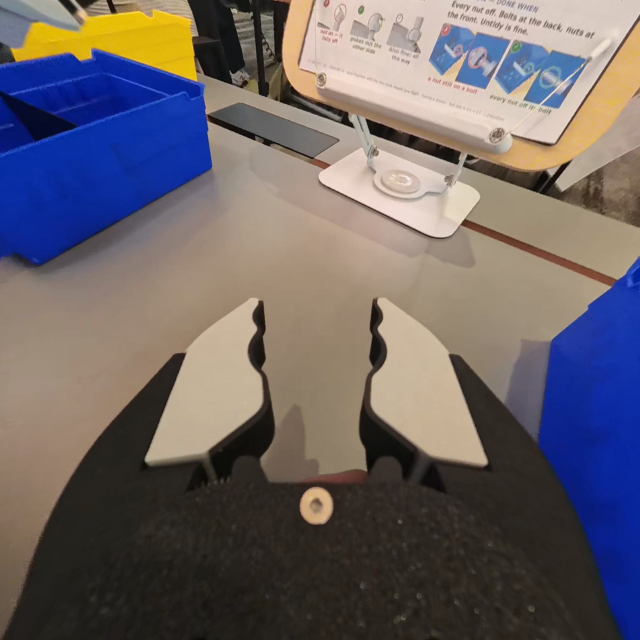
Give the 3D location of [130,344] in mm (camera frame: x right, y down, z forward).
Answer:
(-172, 22, 243)

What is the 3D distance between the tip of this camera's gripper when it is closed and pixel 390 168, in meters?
0.40

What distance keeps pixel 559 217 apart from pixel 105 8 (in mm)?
1064

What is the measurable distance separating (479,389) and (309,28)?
1.345 ft

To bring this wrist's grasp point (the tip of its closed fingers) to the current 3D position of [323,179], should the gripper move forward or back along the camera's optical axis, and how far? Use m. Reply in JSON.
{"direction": "forward", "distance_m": 0.274}

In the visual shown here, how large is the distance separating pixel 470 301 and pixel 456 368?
0.26 m

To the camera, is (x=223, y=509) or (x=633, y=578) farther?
(x=633, y=578)

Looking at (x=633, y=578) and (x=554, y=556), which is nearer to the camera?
(x=554, y=556)

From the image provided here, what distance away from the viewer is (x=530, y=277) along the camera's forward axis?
0.33 metres

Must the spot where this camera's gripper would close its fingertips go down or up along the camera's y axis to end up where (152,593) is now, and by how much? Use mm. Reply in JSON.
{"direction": "down", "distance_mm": 50}

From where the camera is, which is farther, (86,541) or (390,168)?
(390,168)

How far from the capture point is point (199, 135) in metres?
0.37

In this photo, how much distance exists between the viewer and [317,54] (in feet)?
0.98

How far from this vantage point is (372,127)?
201.4 cm

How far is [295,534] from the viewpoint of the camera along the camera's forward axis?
0.150 ft

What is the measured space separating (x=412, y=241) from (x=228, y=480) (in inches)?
13.95

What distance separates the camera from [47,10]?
0.763ft

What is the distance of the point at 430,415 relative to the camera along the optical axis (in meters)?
0.07

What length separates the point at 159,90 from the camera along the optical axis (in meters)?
0.38

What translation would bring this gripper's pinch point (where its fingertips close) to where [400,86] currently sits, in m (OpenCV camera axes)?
(0.083, -0.231, 0.133)

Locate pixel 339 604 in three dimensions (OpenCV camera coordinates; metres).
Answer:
(0.003, 0.041, 0.039)

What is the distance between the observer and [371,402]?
0.07 m

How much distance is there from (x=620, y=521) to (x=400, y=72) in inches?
14.98

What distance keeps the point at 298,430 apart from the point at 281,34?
3254mm

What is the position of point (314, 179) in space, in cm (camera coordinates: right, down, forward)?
(-0.8, -22.2, 42.4)

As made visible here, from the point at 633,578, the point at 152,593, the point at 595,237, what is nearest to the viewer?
the point at 152,593

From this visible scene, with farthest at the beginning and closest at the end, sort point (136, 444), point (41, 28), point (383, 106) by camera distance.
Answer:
point (41, 28), point (383, 106), point (136, 444)
